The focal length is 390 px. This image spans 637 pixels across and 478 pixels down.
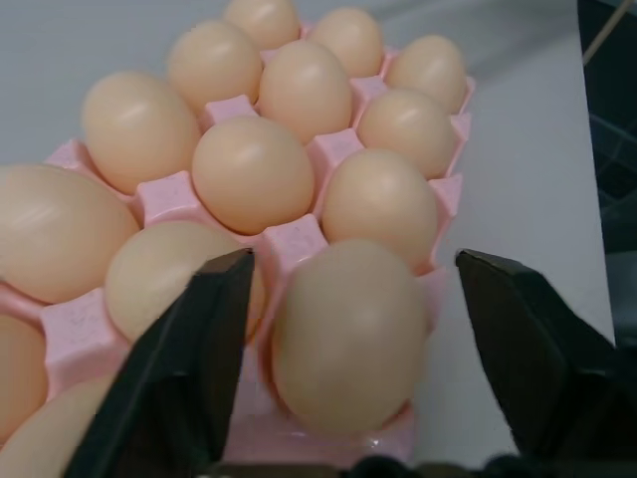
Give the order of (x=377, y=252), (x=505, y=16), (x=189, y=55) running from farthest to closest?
(x=505, y=16) → (x=189, y=55) → (x=377, y=252)

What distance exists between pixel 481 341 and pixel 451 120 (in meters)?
0.11

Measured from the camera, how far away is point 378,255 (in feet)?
0.33

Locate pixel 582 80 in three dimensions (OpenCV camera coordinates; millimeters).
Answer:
(176, -107, 258)

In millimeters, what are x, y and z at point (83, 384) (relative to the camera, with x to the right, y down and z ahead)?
(-55, 34, 91)

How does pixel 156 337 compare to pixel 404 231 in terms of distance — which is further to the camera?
pixel 404 231

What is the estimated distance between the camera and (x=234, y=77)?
0.15 metres

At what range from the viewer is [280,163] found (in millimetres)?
123

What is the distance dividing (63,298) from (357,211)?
0.09 metres

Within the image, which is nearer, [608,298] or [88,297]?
[88,297]

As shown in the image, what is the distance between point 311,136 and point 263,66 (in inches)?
1.72

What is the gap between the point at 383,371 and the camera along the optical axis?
86 millimetres

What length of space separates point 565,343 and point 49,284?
0.12m

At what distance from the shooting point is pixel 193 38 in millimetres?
152

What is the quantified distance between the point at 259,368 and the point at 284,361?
11mm

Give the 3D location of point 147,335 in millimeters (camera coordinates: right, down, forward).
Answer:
(-30, 16, 68)

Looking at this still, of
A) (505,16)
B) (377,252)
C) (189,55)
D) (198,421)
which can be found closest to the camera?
(198,421)

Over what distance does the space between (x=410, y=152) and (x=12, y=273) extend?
12.6cm

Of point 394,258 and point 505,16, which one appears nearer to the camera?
point 394,258

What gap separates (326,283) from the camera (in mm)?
94

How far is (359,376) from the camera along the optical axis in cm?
8.5

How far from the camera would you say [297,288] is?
100 millimetres

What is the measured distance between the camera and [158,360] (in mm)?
62
